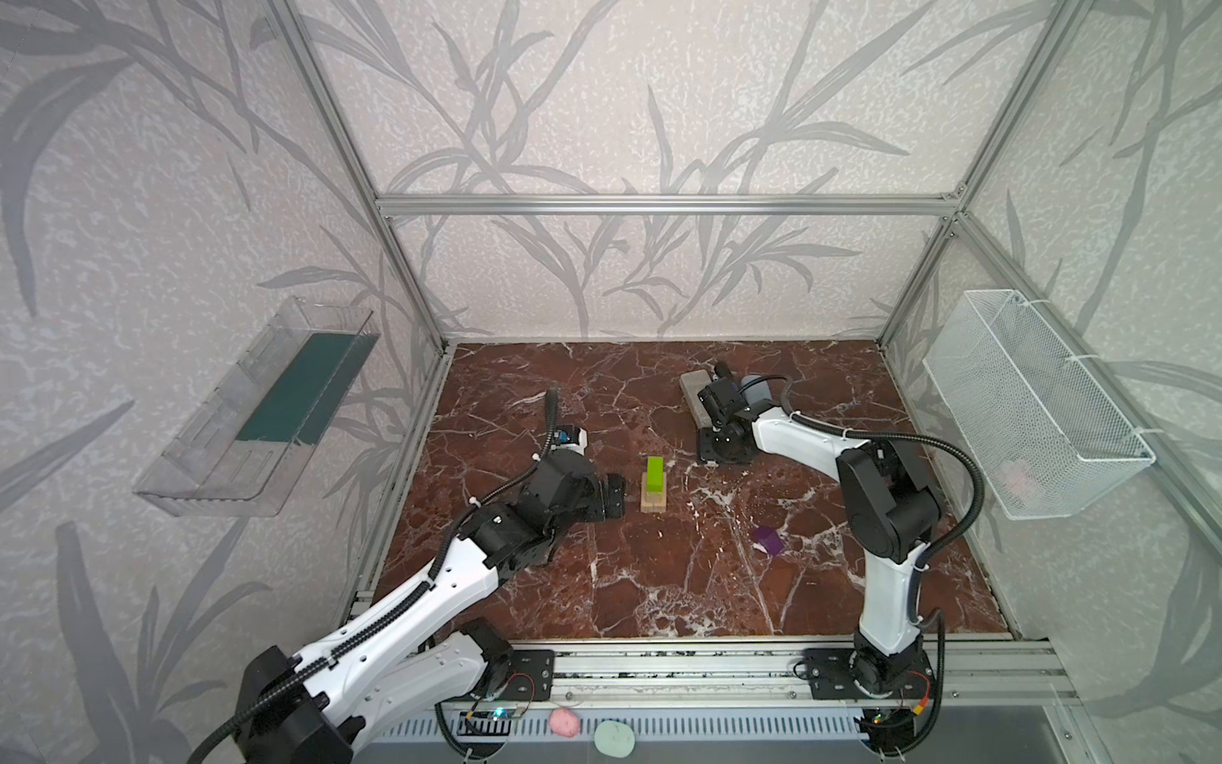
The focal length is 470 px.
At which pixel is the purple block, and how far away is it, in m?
(767, 535), 0.889 m
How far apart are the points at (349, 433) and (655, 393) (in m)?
0.651
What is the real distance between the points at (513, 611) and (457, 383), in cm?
56.9
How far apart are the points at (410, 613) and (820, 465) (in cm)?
49.4
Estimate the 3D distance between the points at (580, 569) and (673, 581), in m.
0.171
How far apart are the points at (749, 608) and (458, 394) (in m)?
0.796
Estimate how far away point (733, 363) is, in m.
1.207
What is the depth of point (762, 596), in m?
0.835
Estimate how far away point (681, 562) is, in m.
0.874
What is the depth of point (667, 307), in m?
1.208
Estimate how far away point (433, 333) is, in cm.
124.0
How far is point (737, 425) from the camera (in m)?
0.737
